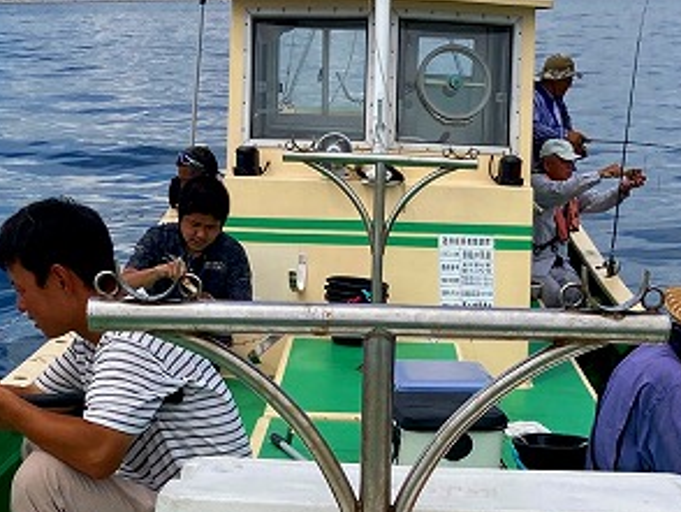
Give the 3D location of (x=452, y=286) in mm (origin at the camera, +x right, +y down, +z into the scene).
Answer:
(644, 170, 7238)

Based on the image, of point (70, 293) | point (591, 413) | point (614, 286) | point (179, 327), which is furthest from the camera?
point (614, 286)

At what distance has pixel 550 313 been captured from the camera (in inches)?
83.8

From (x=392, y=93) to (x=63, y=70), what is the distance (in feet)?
133

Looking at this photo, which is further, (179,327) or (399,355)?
(399,355)

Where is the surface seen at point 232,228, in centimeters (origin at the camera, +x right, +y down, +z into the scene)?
(-62, -16, 739)

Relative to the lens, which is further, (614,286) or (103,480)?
(614,286)

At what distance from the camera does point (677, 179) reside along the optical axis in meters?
21.3

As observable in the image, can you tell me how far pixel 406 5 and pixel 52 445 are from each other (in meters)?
4.92

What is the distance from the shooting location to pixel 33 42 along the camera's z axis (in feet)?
217

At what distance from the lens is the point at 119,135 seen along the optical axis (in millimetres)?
26811

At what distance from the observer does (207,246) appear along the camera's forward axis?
19.4ft

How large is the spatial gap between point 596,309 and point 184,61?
4836cm

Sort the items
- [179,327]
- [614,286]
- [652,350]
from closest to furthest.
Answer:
1. [179,327]
2. [652,350]
3. [614,286]

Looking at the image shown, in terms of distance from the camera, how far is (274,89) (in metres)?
7.75

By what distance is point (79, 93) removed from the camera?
37.0 m

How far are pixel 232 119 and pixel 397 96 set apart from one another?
3.36ft

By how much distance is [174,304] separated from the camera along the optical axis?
7.03 ft

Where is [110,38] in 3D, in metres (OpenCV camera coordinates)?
(-13.18, -12.48, 72.32)

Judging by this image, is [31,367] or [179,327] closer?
[179,327]

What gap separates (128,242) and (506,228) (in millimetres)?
8736

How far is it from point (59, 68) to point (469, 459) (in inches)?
1761

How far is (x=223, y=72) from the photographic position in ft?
138
